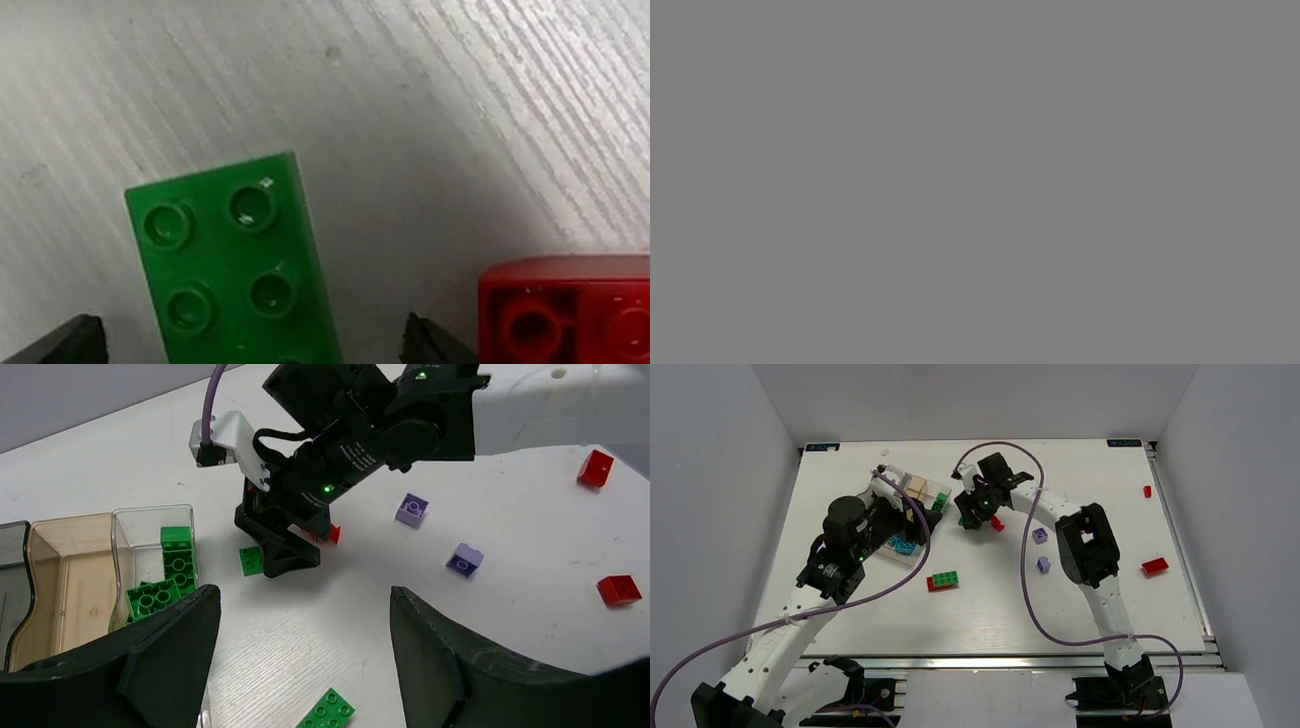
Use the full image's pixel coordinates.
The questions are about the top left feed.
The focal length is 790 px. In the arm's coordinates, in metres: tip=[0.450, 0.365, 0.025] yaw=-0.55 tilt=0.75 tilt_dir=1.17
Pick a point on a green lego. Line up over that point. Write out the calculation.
Green lego: at (249, 327)
Where the gripper would land: (253, 334)
Error right in the image ~ 0.002 m
Error up in the image ~ 0.003 m
Image right, in the arm's axes = (cos(yaw), sin(yaw)) = (cos(-0.55), sin(-0.55)) = (0.853, -0.523)
Image up, in the arm's axes = (-sin(yaw), cos(yaw)) = (0.523, 0.853)
Move = error right * image right + error up * image up = 0.002 * (0.853, -0.523) + 0.003 * (0.523, 0.853) = (0.003, 0.002) m
Goal = tip + move = (0.450, 0.365) + (0.003, 0.002) = (0.453, 0.367) m
Length of the move = sqrt(0.003**2 + 0.002**2) = 0.004 m
Already lined up (within 0.02 m)? 0.004 < 0.02, so yes
